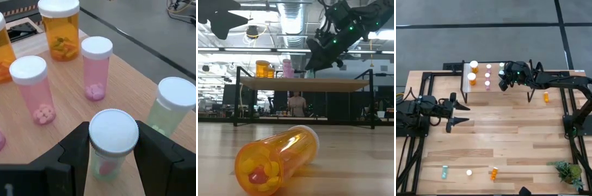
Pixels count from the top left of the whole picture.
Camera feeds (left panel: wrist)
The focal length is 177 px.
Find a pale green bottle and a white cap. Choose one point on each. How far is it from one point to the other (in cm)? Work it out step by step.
Pale green bottle: at (172, 106), depth ≈ 10.9 cm
White cap: at (114, 131), depth ≈ 9.0 cm
Gap in the image plane ≈ 4.1 cm
Depth gap = 10.9 - 9.0 = 1.9 cm
Distance = sqrt(gap in the image plane^2 + depth gap^2) = sqrt(4.1^2 + 1.9^2) = 4.5 cm
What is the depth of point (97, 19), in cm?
234.7
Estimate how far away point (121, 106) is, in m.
0.182
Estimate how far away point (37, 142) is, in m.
0.154
